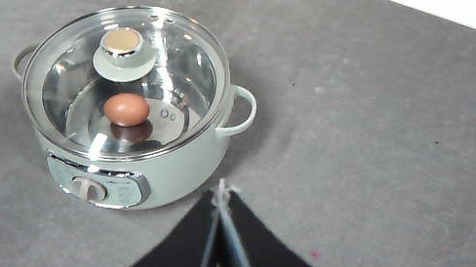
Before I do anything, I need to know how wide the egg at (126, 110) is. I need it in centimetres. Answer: Around 5.8 centimetres.
